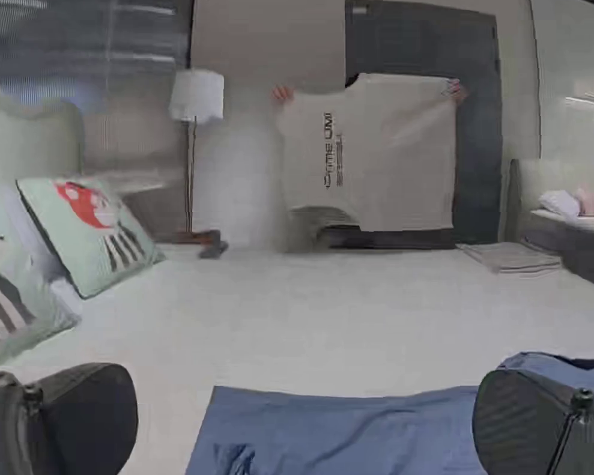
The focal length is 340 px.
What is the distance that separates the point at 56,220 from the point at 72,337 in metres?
0.392

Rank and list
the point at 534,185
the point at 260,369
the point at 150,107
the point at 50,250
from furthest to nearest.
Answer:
the point at 534,185 > the point at 150,107 > the point at 50,250 > the point at 260,369

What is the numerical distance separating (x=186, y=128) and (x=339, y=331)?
2.513m

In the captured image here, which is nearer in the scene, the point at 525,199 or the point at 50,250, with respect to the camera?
the point at 50,250

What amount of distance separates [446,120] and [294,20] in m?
2.063

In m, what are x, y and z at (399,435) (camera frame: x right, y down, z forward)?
(0.125, 0.250, 0.372)

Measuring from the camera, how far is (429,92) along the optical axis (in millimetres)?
1125

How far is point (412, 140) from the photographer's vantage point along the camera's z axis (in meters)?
1.164

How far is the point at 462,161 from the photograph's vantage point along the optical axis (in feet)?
8.866

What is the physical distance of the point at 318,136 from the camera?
1.190 metres

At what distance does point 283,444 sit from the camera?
371 millimetres

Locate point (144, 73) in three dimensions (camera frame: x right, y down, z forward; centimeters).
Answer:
(-103.5, -107.9, 196.9)

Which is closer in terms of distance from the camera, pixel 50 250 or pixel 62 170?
pixel 50 250

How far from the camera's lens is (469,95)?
8.426ft

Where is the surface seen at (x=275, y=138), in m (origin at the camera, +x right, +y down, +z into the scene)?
(-0.181, -0.814, 2.727)

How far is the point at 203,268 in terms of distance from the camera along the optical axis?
108.3 cm

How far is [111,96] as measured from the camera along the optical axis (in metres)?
1.632

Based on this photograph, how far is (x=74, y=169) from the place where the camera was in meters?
1.295

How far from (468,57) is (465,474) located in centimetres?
316.9

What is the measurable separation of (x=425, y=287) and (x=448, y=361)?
1.224ft

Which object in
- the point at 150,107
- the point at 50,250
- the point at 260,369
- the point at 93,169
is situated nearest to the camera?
the point at 260,369

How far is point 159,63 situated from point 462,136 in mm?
2542
